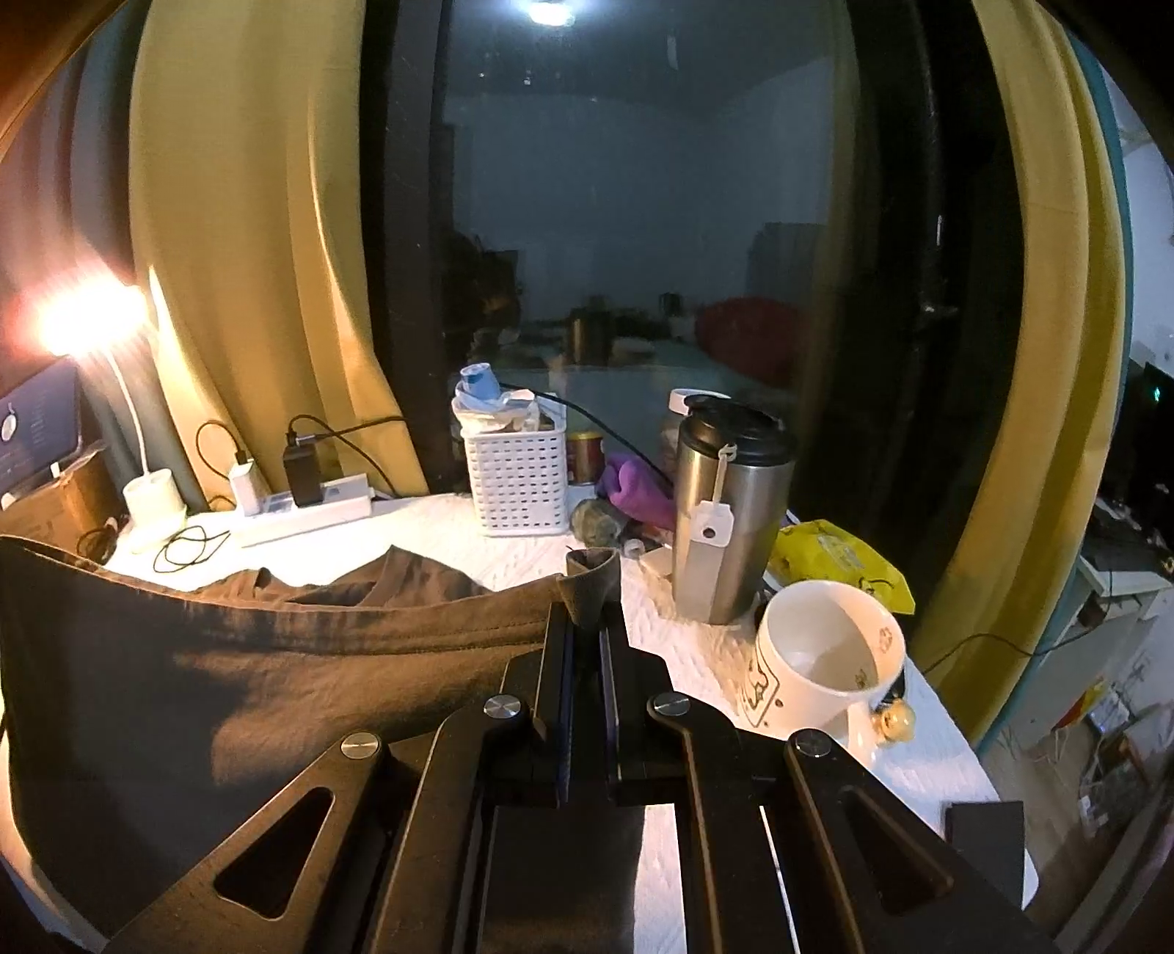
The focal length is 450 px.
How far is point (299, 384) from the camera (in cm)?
44.9
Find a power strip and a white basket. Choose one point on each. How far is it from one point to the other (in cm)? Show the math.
Power strip: pixel (344, 498), depth ≈ 48.8 cm
White basket: pixel (515, 472), depth ≈ 43.1 cm
Gap in the image plane ≈ 22.1 cm
Depth gap = 48.8 − 43.1 = 5.7 cm
Straight-line distance = √(gap in the image plane² + depth gap²) = √(22.1² + 5.7²) = 22.8 cm
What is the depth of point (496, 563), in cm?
43.1
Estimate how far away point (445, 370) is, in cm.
50.5
